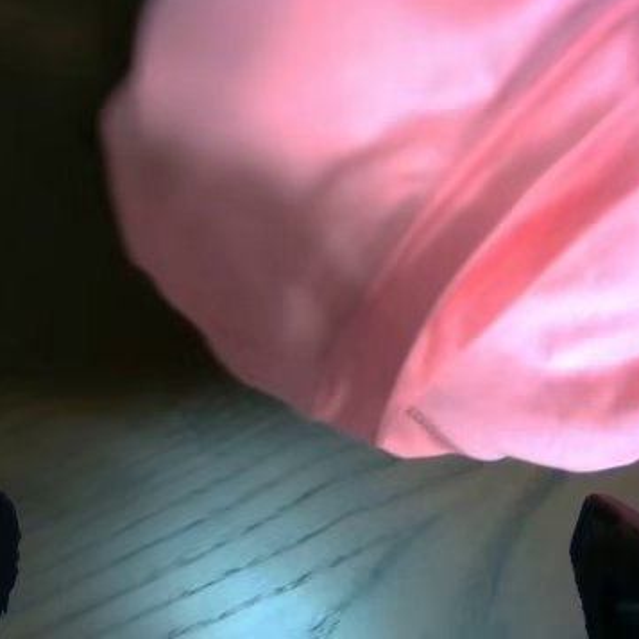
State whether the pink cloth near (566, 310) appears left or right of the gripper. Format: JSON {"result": "right"}
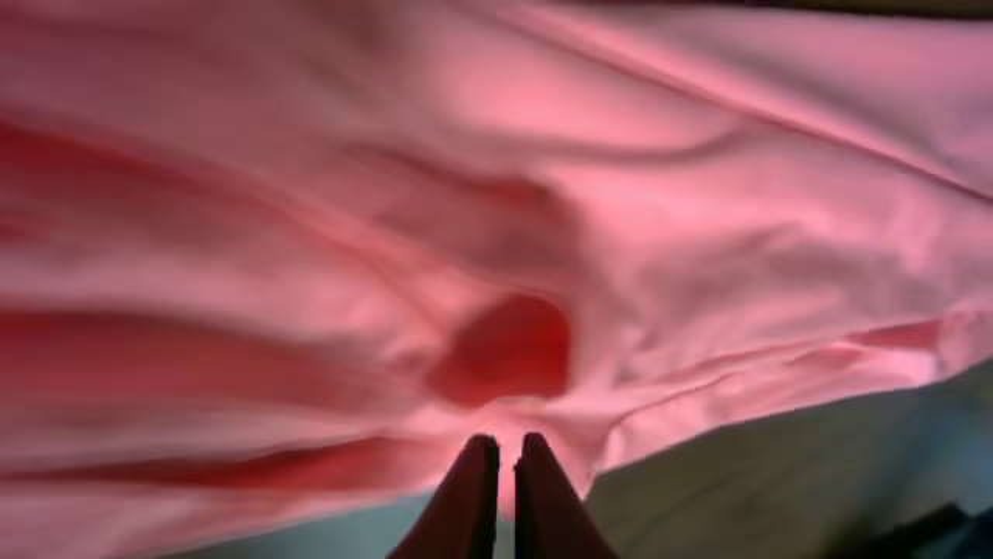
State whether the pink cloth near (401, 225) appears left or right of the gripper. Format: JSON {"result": "left"}
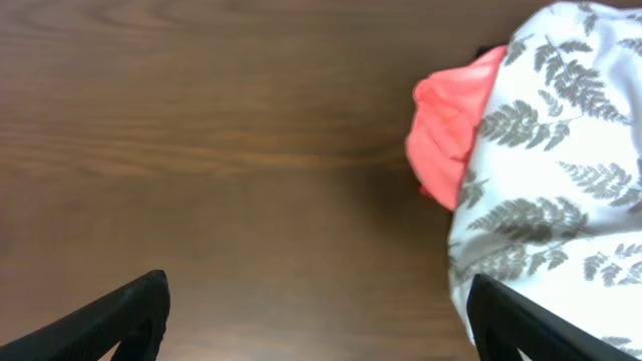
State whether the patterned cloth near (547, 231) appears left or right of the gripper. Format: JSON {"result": "right"}
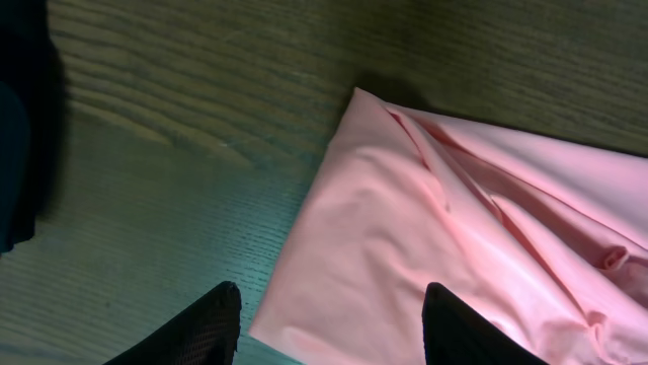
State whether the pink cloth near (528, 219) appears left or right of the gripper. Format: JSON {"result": "right"}
